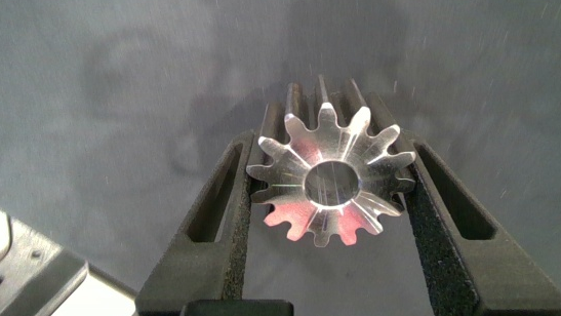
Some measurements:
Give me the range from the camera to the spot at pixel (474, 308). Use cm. Looks like 6.3cm.
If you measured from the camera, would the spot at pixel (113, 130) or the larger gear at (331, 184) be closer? The larger gear at (331, 184) is nearer the lens.
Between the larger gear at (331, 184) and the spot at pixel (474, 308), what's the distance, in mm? It's about 49mm.
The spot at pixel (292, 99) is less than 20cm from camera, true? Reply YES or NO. YES
